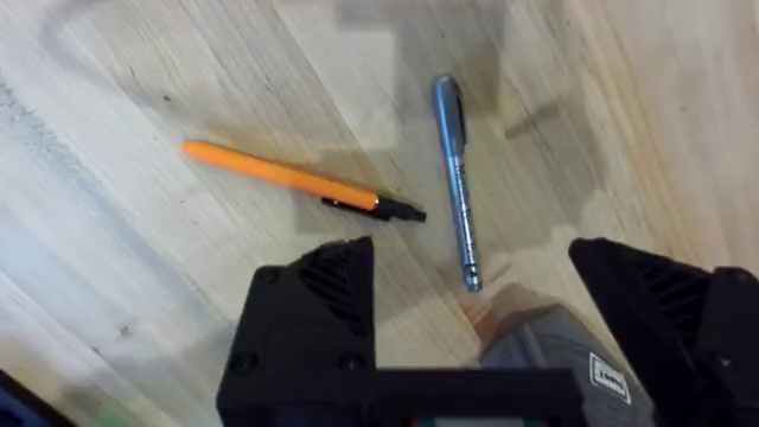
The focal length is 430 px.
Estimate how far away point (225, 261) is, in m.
0.275
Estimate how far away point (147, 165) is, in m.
0.246
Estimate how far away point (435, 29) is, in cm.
23.1
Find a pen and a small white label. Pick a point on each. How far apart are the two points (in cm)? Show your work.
Pen: pixel (344, 196), depth ≈ 25.6 cm
Small white label: pixel (607, 378), depth ≈ 28.2 cm
Difference across the image ≈ 20.7 cm
Depth difference = 28.2 − 25.6 = 2.6 cm
Distance = √(difference across the image² + depth difference²) = √(20.7² + 2.6²) = 20.9 cm
